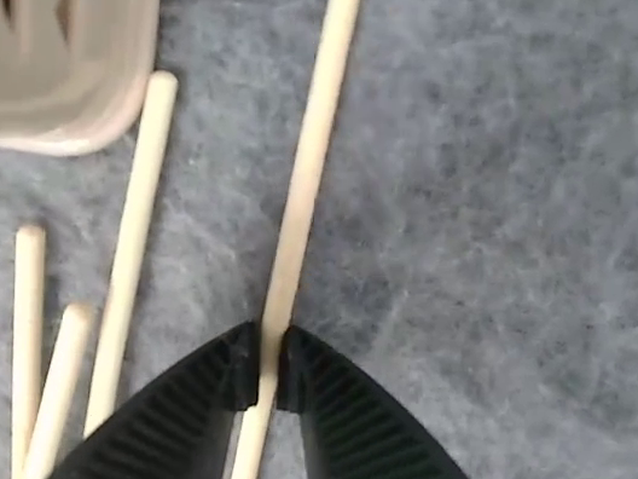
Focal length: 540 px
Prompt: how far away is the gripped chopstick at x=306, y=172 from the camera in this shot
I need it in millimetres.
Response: ~116 millimetres.

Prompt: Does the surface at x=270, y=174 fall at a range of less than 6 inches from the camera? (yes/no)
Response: Yes.

